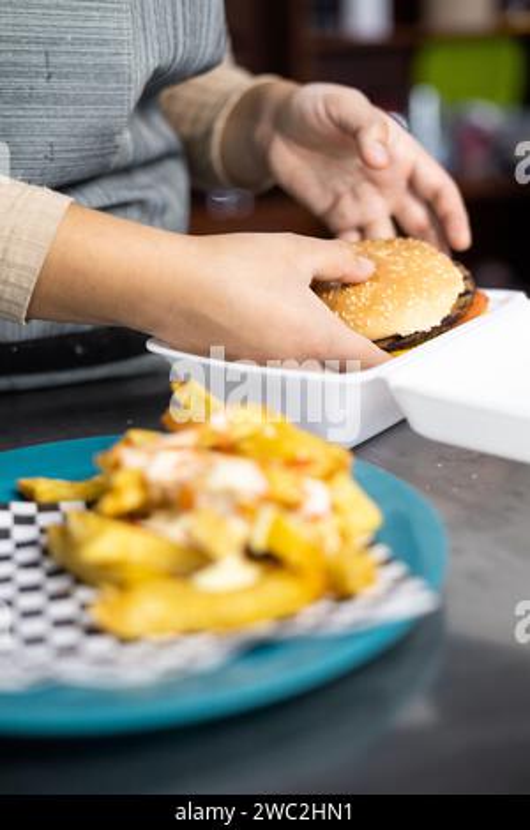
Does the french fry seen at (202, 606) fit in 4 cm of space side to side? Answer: yes
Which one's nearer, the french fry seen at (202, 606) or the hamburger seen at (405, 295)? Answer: the french fry
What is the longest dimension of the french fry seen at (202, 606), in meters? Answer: around 0.092 m
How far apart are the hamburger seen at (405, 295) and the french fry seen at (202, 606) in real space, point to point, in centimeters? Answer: around 35.4 cm
